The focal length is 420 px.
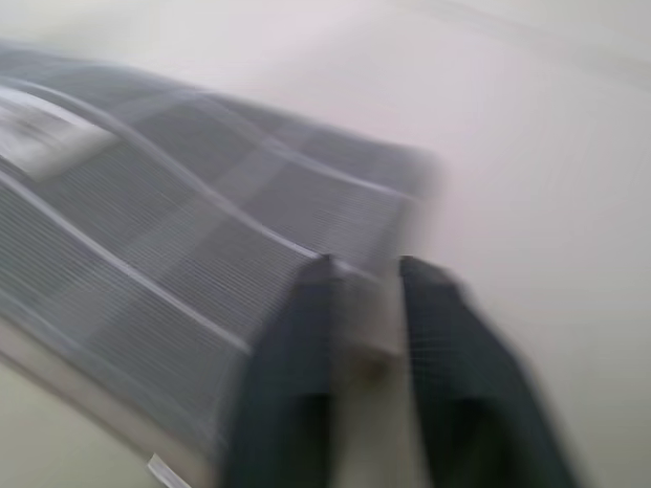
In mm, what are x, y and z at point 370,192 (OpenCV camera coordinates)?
(14, -16, 130)

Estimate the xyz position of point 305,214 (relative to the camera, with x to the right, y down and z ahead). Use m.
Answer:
(-0.006, -0.009, 0.125)

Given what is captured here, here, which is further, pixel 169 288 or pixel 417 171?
pixel 417 171

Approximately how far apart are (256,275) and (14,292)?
0.190 feet

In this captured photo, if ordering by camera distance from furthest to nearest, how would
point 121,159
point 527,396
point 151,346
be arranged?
point 121,159 → point 151,346 → point 527,396

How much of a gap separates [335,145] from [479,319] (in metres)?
0.088

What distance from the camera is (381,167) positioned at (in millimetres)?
137

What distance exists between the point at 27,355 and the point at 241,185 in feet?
0.233

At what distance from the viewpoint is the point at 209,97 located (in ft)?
0.532

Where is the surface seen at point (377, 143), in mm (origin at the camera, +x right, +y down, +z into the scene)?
(19, -35, 147)

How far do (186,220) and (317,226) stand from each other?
38 mm

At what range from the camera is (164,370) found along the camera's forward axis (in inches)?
3.43

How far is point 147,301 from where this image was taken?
0.098 m

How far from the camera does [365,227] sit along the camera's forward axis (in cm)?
12.1

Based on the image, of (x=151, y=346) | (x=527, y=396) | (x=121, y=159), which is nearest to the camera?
(x=527, y=396)

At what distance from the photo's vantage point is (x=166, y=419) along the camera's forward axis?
0.267ft

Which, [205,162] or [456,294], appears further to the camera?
[205,162]

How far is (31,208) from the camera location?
112 mm

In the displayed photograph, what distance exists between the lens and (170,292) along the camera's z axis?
101 mm

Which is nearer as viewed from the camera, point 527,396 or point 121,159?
point 527,396

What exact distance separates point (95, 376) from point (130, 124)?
0.091 meters

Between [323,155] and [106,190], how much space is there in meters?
0.068

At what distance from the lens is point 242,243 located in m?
0.115
